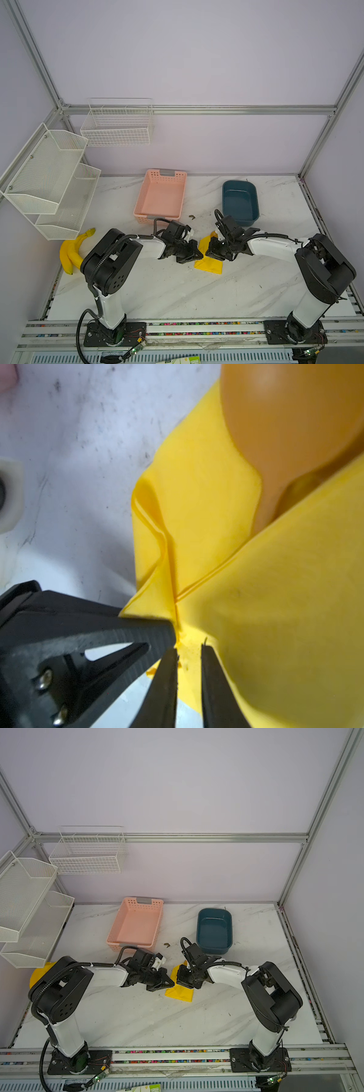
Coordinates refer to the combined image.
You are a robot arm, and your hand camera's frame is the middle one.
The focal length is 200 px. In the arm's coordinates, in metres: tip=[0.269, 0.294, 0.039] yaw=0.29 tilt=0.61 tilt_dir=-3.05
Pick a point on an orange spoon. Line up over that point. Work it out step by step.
Orange spoon: at (292, 411)
Spot straight below the gripper: (198, 636)
Gap right in the image ≈ 0.028 m
Gap up in the image ≈ 0.092 m
Image right, in the arm's axes = (cos(yaw), sin(yaw)) = (cos(0.29), sin(0.29)) = (0.958, 0.286)
Image up, in the arm's axes = (-sin(yaw), cos(yaw)) = (-0.286, 0.958)
Move = gap right × image right + gap up × image up = 0.028 × (0.958, 0.286) + 0.092 × (-0.286, 0.958) = (0.001, 0.096) m
Target = tip + move = (0.269, 0.294) + (0.001, 0.096) = (0.270, 0.390) m
Length of the move = √(0.001² + 0.096²) = 0.096 m
Already lined up (within 0.02 m)? 0.096 ≥ 0.02, so no
